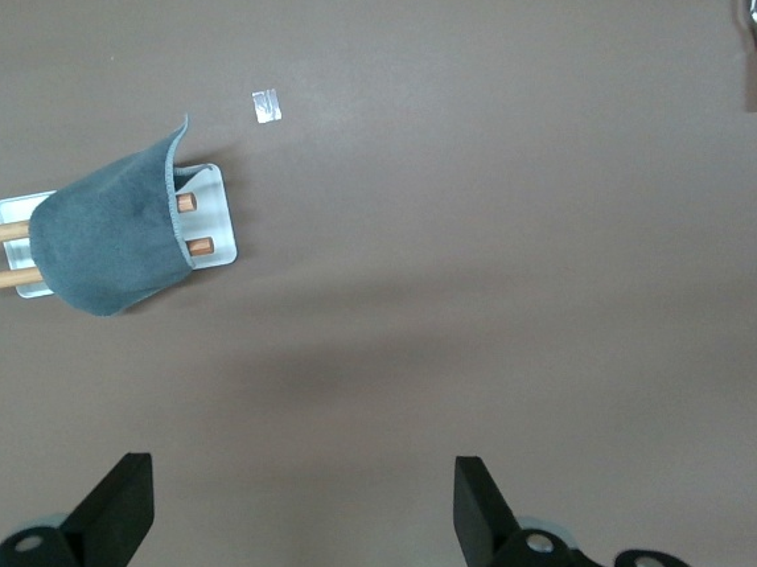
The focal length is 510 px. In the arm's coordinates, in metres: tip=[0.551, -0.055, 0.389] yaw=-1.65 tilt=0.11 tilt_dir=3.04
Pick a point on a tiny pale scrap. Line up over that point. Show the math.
Tiny pale scrap: pixel (266, 105)
Going straight down, the gripper lands at: (329, 256)
Error right in the image ~ -0.061 m
Error up in the image ~ 0.159 m
Image right, in the arm's axes = (cos(yaw), sin(yaw)) = (cos(-1.65), sin(-1.65)) = (-0.079, -0.997)
Image up, in the arm's axes = (-sin(yaw), cos(yaw)) = (0.997, -0.079)
Move = error right * image right + error up * image up = -0.061 * (-0.079, -0.997) + 0.159 * (0.997, -0.079) = (0.163, 0.048) m
New position = tip + move = (0.551, -0.055) + (0.163, 0.048) = (0.714, -0.007) m
Length of the move = sqrt(0.163**2 + 0.048**2) = 0.170 m
Lined up before the move (within 0.02 m)? 0.170 >= 0.02, so no
